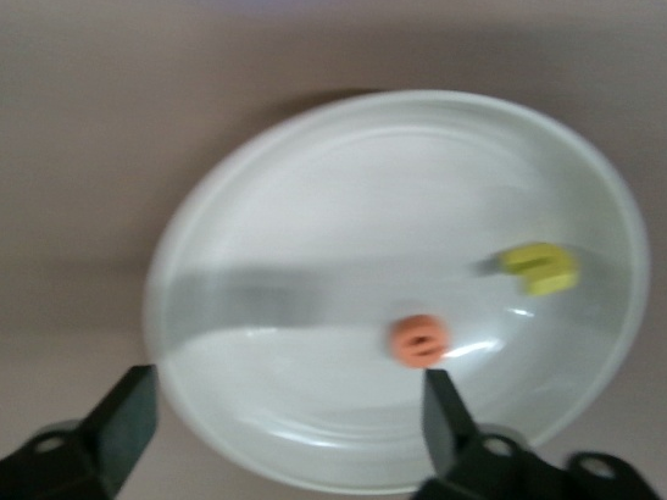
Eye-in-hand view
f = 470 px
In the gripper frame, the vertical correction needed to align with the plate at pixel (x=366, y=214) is 55 millimeters up.
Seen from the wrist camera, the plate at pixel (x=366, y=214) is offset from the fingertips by 27 millimeters right.
